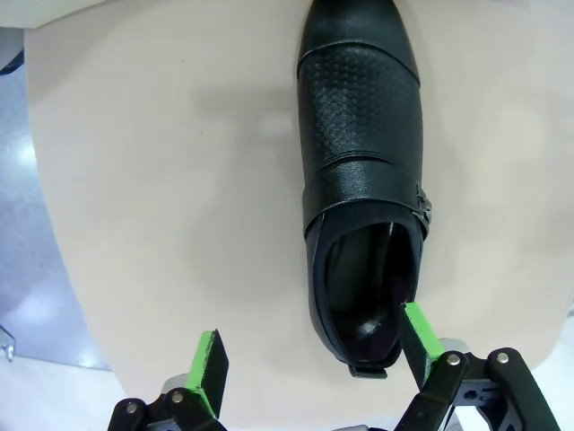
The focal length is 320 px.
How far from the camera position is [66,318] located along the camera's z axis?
1.349 meters

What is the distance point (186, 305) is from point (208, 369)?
19.1 centimetres

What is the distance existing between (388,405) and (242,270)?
0.259 m

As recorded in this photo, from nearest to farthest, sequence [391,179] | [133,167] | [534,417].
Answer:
1. [534,417]
2. [391,179]
3. [133,167]

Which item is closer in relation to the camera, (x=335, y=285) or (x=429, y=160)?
(x=335, y=285)

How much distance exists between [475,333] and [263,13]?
1.230 ft

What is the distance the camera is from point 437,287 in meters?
0.287

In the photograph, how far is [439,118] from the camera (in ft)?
0.745

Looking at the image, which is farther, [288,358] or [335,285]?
[288,358]

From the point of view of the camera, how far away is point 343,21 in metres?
0.171

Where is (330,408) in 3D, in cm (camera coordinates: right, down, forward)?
(4.4, 21.0, 35.0)

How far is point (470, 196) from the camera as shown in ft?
0.830

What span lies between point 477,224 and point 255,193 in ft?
0.654

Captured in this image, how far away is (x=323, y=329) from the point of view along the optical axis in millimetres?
200

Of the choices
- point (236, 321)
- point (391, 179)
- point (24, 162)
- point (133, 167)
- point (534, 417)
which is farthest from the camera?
point (24, 162)

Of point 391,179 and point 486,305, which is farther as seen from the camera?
point 486,305

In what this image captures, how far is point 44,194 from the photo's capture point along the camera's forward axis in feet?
0.772

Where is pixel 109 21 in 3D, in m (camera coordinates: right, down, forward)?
(-0.143, -0.164, 0.185)

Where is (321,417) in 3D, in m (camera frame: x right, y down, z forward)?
(0.034, 0.229, 0.357)

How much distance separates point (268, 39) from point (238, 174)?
0.103 metres

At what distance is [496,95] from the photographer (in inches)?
8.61

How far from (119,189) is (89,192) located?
0.032 meters

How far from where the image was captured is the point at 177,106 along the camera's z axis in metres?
0.217
